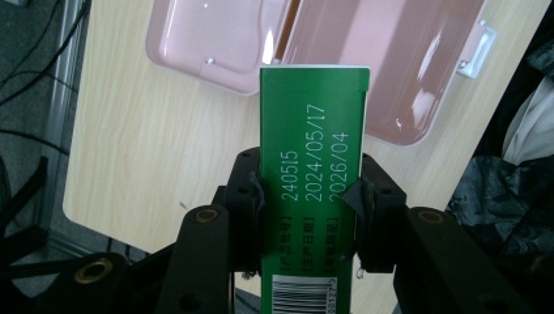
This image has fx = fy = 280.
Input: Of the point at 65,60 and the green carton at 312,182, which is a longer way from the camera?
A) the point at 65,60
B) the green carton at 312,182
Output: A) the point at 65,60
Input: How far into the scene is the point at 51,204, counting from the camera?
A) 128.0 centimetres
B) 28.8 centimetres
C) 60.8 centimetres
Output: A) 128.0 centimetres
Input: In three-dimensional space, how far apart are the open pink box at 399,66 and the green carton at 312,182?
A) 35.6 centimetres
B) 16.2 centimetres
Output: A) 35.6 centimetres
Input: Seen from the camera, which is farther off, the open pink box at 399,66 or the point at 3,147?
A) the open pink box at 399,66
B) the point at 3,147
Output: B) the point at 3,147
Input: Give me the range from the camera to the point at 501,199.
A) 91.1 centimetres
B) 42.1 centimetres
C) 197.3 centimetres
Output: B) 42.1 centimetres
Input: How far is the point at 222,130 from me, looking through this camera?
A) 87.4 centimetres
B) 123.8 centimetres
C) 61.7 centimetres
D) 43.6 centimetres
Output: D) 43.6 centimetres
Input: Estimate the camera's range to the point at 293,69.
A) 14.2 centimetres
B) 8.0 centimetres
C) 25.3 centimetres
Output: B) 8.0 centimetres
